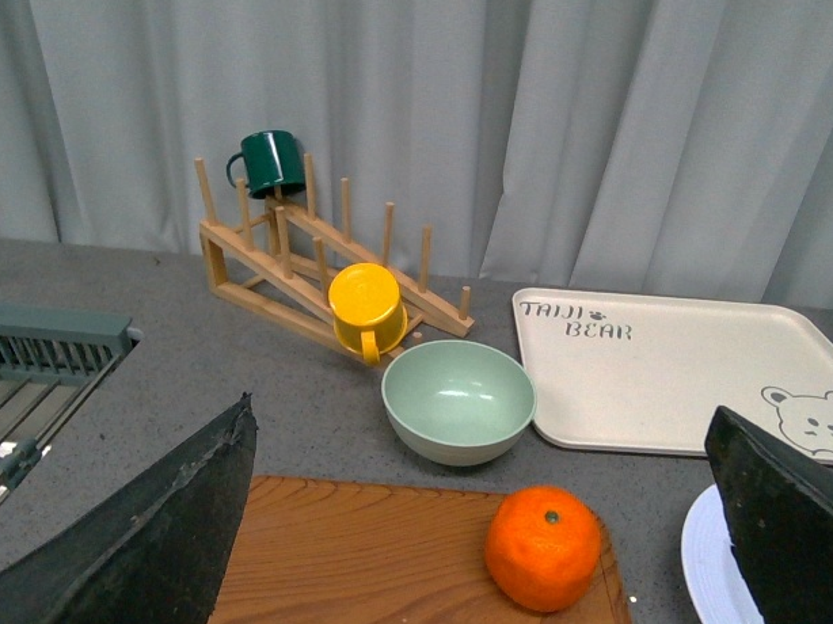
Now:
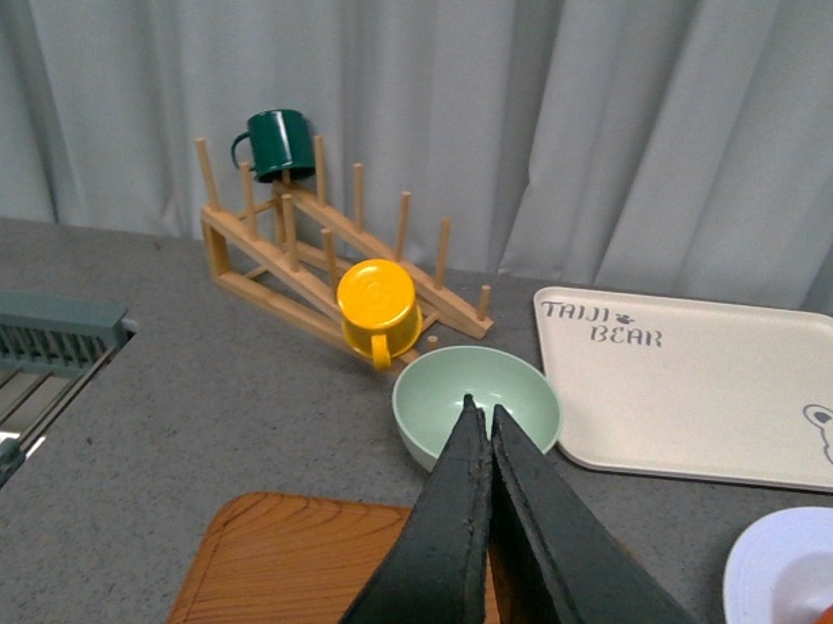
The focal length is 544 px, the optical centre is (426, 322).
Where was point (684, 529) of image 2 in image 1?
[650, 498]
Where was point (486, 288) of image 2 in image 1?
[466, 288]
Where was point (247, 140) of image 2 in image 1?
[241, 159]
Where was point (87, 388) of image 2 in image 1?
[97, 390]
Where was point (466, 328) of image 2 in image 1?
[449, 328]
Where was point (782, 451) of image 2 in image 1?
hidden
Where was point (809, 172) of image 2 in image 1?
[758, 176]
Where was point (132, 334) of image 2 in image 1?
[136, 342]
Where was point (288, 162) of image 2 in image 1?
[279, 178]
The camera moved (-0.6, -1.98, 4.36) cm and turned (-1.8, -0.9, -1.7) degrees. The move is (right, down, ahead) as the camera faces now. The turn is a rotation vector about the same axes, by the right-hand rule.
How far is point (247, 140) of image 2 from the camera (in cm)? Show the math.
Match in image 1: (241, 159)
Lens distortion: small
With the camera's turn undone = (241, 159) rotated by (1.8, 0.9, 1.7) degrees = (254, 136)
Disparity in x = 254 − 247 = 7 px, too small to triangulate
Estimated depth ≈ 64.5 cm
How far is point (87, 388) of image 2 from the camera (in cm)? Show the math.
Match in image 1: (97, 390)
Lens distortion: small
With the camera's turn undone = (97, 390) rotated by (1.8, 0.9, 1.7) degrees = (108, 363)
Disparity in y = 363 − 388 = -25 px
Pixels from centre = 363 − 322 = 41 px
Depth = (focal length × move down − pixels from centre × move ahead) / disparity = (544 × (-1.98) − 41 × 4.36) / (-25) = (-1077.12 − 178.76) / (-25) = -1255.88 / (-25) = 50.2 cm
